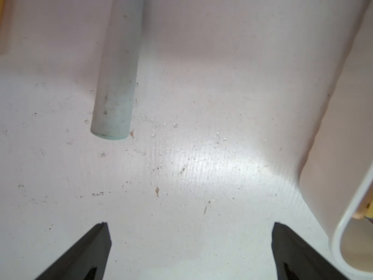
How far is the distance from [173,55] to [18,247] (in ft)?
0.86

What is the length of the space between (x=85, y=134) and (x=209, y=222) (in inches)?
6.06

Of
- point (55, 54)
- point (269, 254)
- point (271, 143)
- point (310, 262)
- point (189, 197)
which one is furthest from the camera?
point (269, 254)

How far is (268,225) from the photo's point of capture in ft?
0.70

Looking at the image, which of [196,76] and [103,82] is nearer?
[103,82]

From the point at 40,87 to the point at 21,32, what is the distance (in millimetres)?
37

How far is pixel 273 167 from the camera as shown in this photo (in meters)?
0.18

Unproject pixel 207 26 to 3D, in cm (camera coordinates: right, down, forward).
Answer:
(1.6, -7.9, 13.2)

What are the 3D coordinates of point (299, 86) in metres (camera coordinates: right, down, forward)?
(0.096, -0.042, 0.151)

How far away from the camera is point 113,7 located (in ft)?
0.36

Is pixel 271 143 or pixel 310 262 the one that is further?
pixel 271 143

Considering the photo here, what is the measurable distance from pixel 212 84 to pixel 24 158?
181 mm

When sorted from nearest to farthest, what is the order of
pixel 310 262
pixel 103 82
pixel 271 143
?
pixel 310 262, pixel 103 82, pixel 271 143

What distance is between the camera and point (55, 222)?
7.93 inches

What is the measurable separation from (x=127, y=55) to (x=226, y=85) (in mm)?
79

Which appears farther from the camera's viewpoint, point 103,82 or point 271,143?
point 271,143

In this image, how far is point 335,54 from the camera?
5.57 inches

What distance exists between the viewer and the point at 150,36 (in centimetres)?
13.4

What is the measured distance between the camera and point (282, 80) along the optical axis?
0.15 metres

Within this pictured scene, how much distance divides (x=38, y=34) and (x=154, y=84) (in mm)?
88

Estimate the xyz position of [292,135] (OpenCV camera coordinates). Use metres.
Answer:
(0.100, -0.004, 0.169)

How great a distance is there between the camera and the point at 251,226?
8.42 inches

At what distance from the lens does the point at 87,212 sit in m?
0.20
